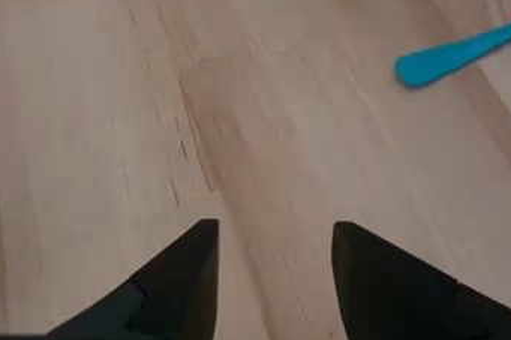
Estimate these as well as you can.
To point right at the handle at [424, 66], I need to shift 3.1 inches right and 0.8 inches up.
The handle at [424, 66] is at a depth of 9.3 inches.
